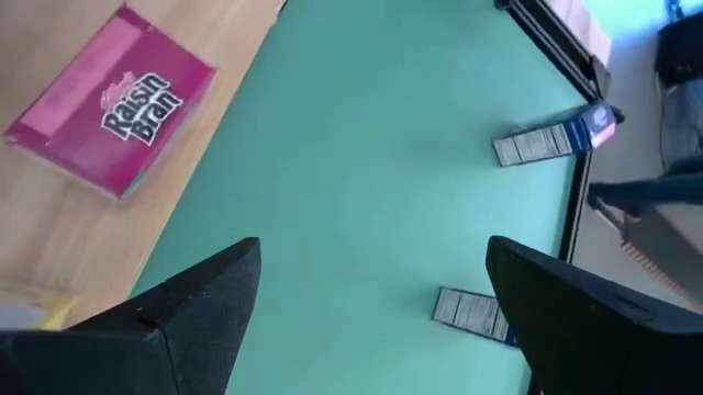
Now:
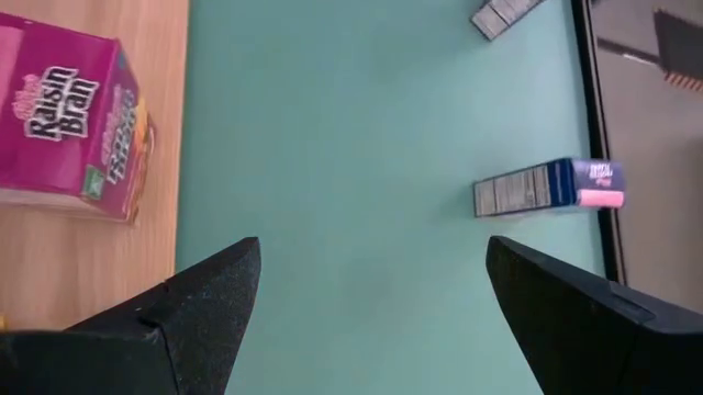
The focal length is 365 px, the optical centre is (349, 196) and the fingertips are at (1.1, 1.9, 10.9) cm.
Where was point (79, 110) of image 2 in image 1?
[156, 120]
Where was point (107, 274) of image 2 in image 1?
[79, 245]
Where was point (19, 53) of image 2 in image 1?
[129, 50]
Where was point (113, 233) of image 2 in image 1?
[103, 210]
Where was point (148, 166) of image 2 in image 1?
[168, 161]
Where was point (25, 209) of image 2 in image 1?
[32, 161]
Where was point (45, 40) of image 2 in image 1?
[157, 48]
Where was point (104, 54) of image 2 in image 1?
[198, 77]
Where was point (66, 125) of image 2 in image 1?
[138, 129]
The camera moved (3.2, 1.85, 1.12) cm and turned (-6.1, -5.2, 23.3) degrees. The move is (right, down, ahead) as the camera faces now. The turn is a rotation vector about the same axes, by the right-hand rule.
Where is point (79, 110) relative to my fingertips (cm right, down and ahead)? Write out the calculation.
In image 1: (156, 120)
Lens distortion: small
With the camera's turn undone = (156, 120) rotated by (6.1, 5.2, -23.3) degrees = (172, 159)
Parallax in x = 172 - 79 = 93 px
Pixels from centre = 172 - 349 = -177 px
Depth = (focal length * move right - pixels from centre * move ahead) / parallax = (365 * 3.2 - (-177) * 1.12) / 93 = (1168 - (-198.24)) / 93 = 1366.24 / 93 = 14.7 cm
Right of the camera = (x - centre x) * depth / focal length = (79 - 349) * 14.7 / 365 = -10.9 cm
Down from the camera = (y - centre y) * depth / focal length = (110 - 196) * 14.7 / 365 = -3.5 cm
From the fingertips = (right, down, depth) - fingertips = (-10.9, -3.5, 14.7) - (1.1, 1.9, 10.9) = (-12.0, -5.4, 3.8) cm
Is that point where the fingertips would close? no
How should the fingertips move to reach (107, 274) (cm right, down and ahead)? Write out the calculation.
In image 1: (79, 245)
Lens distortion: small
With the camera's turn undone = (79, 245) rotated by (6.1, 5.2, -23.3) degrees = (161, 294)
Parallax in x = 161 - 107 = 54 px
Pixels from centre = 161 - 349 = -188 px
Depth = (focal length * move right - pixels from centre * move ahead) / parallax = (365 * 3.2 - (-188) * 1.12) / 54 = (1168 - (-210.56)) / 54 = 1378.56 / 54 = 25.5 cm
Right of the camera ~ -17.2 cm
Down from the camera ~ 5.6 cm
From the fingertips = (right, down, depth) - fingertips = (-17.2, 5.6, 25.5) - (1.1, 1.9, 10.9) = (-18.3, 3.7, 14.6) cm
Is that point where the fingertips would close? no
